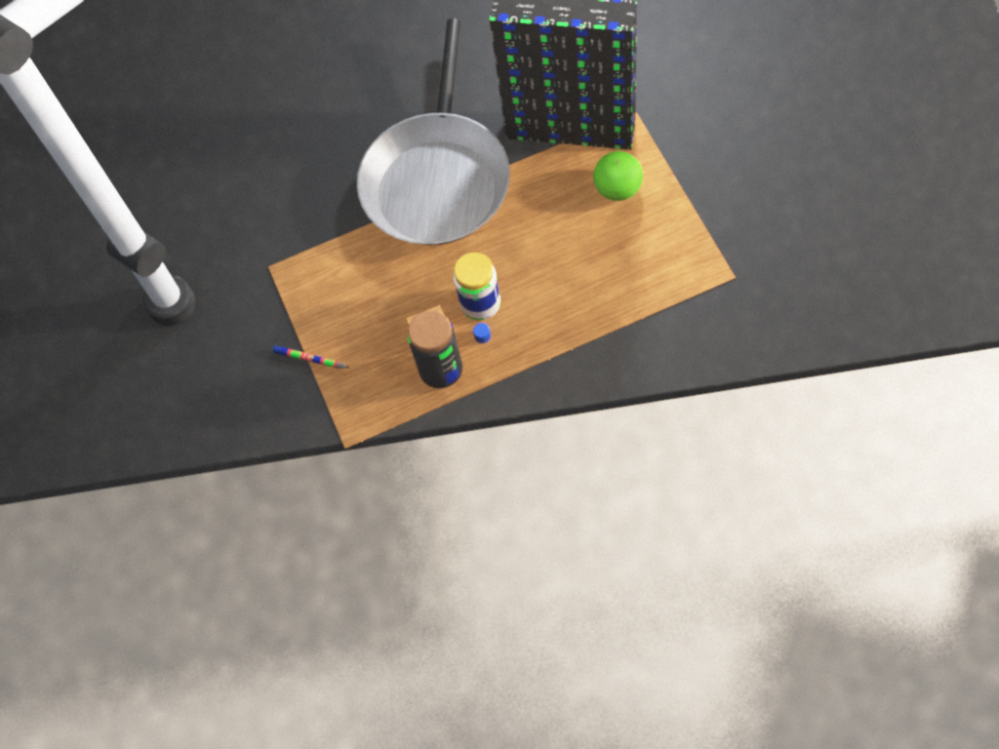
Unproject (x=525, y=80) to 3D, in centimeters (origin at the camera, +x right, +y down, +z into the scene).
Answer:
(3.9, -44.0, 205.0)

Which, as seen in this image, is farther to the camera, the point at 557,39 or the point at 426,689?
the point at 426,689

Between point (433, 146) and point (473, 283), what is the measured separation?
1.106 ft

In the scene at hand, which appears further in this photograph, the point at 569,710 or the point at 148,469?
the point at 569,710

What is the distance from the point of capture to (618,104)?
2.07m

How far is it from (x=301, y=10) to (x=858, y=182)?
980mm

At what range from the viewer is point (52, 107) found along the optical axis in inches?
64.46

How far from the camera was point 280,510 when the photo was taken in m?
2.92

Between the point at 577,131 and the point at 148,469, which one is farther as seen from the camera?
the point at 577,131

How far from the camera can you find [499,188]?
2138 mm

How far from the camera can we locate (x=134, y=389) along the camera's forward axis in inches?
81.59

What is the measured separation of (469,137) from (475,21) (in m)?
0.25

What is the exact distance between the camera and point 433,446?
9.689 ft

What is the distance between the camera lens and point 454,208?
2.15m

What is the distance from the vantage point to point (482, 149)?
85.77 inches

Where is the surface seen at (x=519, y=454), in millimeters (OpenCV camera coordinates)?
(43, 172, 2928)

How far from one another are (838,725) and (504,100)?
138.1 cm
